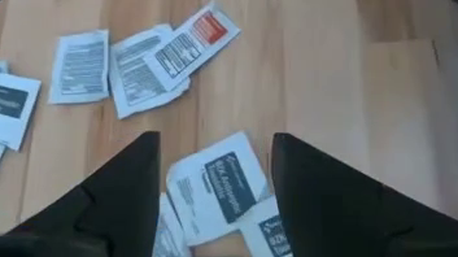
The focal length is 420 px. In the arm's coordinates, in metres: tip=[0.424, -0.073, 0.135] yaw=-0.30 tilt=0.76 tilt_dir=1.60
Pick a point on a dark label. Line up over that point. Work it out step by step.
Dark label: at (226, 178)
Spot straight below the gripper: (269, 194)
Offset right in the image ≈ -0.024 m
Offset up in the image ≈ 0.010 m
Image right, in the arm's axes = (cos(yaw), sin(yaw)) = (cos(-0.30), sin(-0.30)) = (0.955, -0.296)
Image up, in the arm's axes = (-sin(yaw), cos(yaw)) = (0.296, 0.955)
Move = offset right × image right + offset up × image up = -0.024 × (0.955, -0.296) + 0.010 × (0.296, 0.955) = (-0.020, 0.017) m
Goal = tip + move = (0.424, -0.073) + (-0.020, 0.017) = (0.404, -0.056) m
Distance to move = √((-0.020)² + 0.017²) = 0.026 m
Lined up already (within 0.02 m)? 0.026 ≥ 0.02, so no
